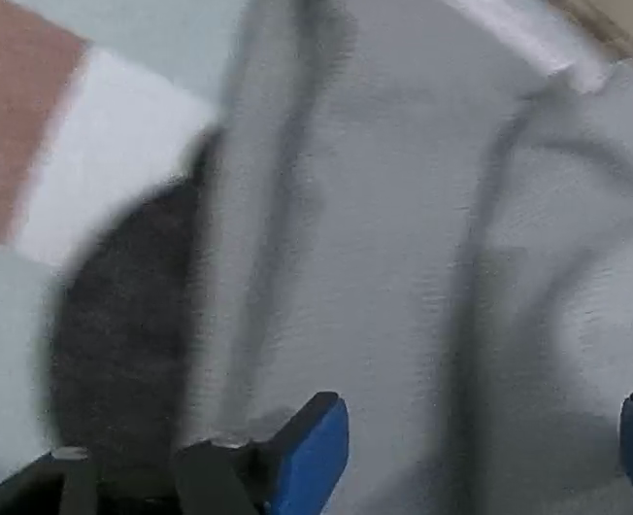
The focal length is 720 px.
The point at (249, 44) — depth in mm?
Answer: approximately 246 millimeters
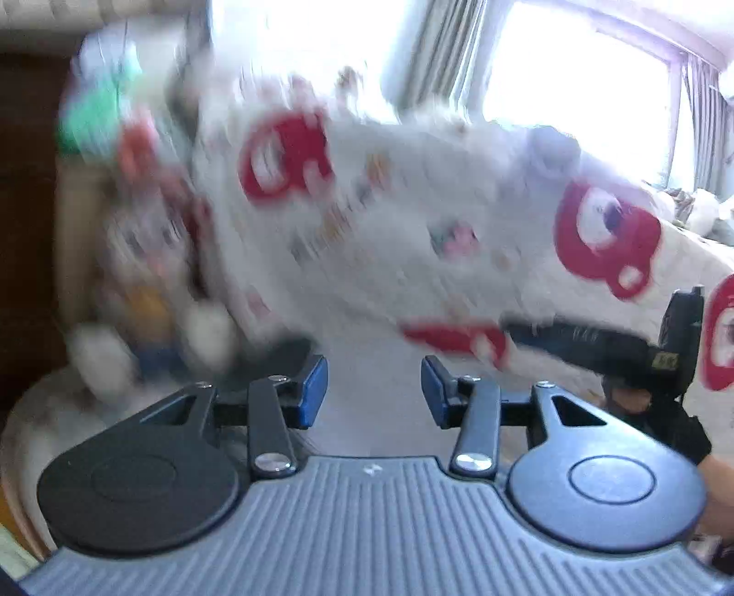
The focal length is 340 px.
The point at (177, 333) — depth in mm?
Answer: approximately 533 millimeters
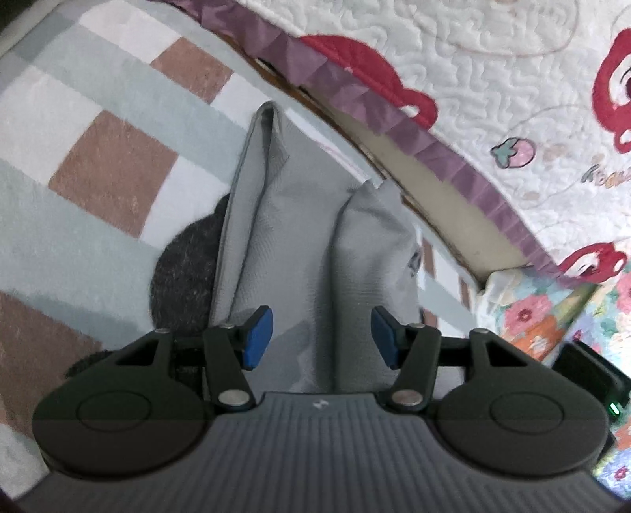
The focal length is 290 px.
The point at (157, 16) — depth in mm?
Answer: approximately 194 millimeters
